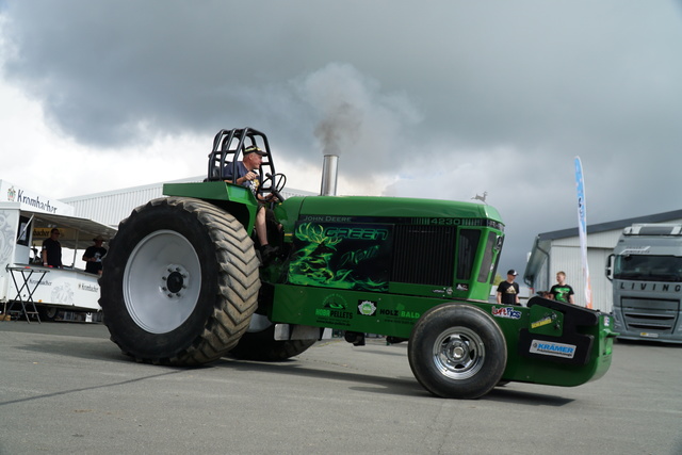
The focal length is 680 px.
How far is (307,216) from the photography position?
7.41m

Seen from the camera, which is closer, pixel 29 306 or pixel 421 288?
pixel 421 288

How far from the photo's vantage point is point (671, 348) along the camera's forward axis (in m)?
19.6

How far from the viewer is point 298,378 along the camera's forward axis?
673 cm

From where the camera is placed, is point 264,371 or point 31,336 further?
point 31,336

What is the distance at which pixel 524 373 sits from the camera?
609cm

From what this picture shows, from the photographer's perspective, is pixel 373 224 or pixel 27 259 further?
pixel 27 259

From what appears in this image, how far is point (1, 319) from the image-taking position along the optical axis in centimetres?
1355

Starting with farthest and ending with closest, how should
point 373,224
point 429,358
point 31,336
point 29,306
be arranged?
point 29,306
point 31,336
point 373,224
point 429,358

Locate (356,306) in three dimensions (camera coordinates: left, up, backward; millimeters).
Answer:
(-156, -797, -6871)

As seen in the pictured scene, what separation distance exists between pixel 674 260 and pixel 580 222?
4.40 metres

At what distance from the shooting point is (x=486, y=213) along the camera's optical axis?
263 inches

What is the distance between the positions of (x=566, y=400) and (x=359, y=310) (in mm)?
2218

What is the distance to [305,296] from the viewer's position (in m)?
7.11

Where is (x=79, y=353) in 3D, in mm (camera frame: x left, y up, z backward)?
(2880, -1384, -7480)

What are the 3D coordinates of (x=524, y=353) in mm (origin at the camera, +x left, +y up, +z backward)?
(-1639, -1121, -6059)

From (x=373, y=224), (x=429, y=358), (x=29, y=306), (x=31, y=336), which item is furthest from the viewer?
(x=29, y=306)

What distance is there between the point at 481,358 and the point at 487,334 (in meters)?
0.23

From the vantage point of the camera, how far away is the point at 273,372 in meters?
7.18

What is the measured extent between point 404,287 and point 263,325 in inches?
71.1

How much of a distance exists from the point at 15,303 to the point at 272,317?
9521 mm

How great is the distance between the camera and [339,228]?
7215 millimetres

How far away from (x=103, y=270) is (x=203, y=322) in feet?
5.47
